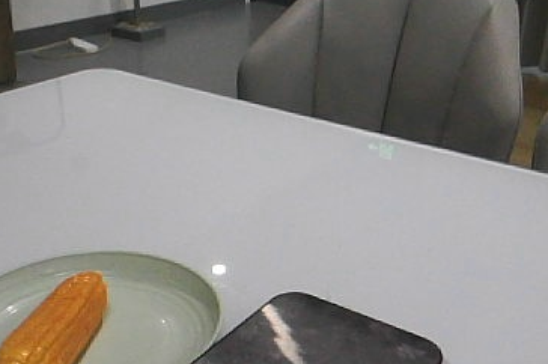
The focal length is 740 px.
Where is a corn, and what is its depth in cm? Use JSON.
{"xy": [41, 351], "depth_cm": 47.7}
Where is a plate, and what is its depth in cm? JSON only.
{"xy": [161, 321], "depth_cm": 57.5}
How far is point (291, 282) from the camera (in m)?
0.649
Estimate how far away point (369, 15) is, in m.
1.259
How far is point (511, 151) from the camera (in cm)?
110.1
